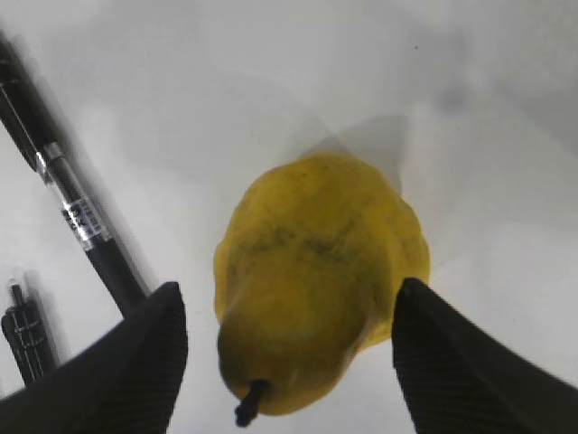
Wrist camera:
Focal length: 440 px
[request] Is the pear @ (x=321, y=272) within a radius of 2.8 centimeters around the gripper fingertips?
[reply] yes
